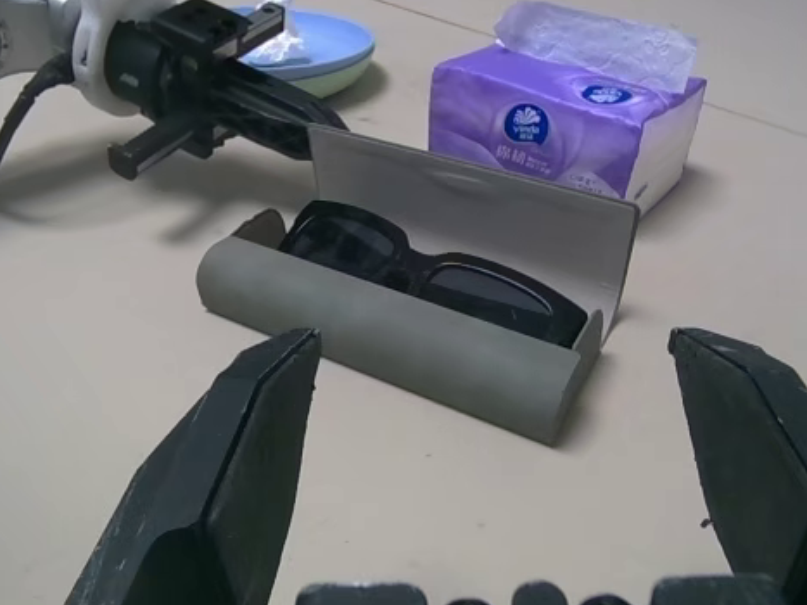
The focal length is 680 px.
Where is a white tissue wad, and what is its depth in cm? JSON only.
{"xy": [631, 52], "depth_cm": 34.6}
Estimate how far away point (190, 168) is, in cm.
38.6
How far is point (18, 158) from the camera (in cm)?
38.8
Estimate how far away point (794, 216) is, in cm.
37.2
